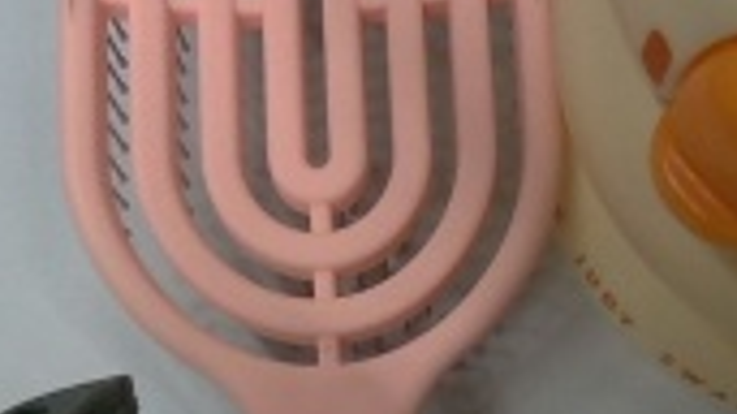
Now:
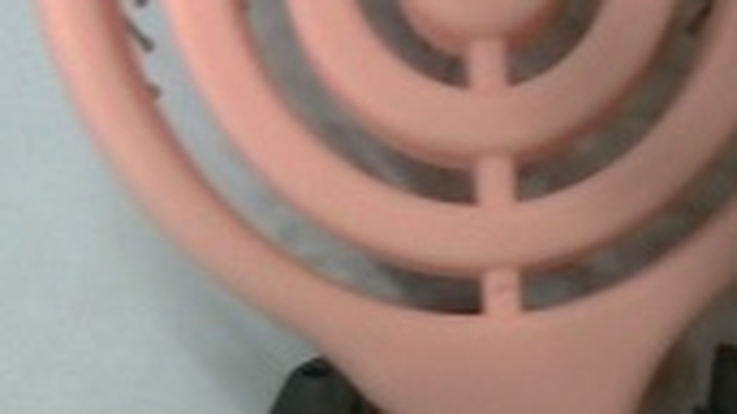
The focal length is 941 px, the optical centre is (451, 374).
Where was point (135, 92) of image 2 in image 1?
[117, 234]
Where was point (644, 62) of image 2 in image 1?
[408, 219]
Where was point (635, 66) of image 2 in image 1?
[403, 221]
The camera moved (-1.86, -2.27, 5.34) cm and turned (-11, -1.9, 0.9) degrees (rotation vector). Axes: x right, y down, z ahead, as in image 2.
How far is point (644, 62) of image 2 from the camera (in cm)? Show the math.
In image 1: (408, 219)
Lens distortion: small
Corrected for the turn = (408, 219) rotated by (11, 1.9, -0.9) degrees = (434, 26)
Disparity in x = 434 - 644 = -210 px
Pixels from centre = 434 - 451 = -17 px
Depth = (focal length * move right - pixels from centre * move ahead) / disparity = (941 * (-1.86) - (-17) * 5.34) / (-210) = (-1750.26 - (-90.78)) / (-210) = -1659.48 / (-210) = 7.9 cm
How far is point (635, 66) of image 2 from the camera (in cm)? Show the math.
In image 1: (403, 221)
Lens distortion: small
Corrected for the turn = (403, 221) rotated by (11, 1.9, -0.9) degrees = (429, 28)
Disparity in x = 429 - 635 = -206 px
Pixels from centre = 429 - 451 = -22 px
Depth = (focal length * move right - pixels from centre * move ahead) / disparity = (941 * (-1.86) - (-22) * 5.34) / (-206) = (-1750.26 - (-117.48)) / (-206) = -1632.78 / (-206) = 7.9 cm
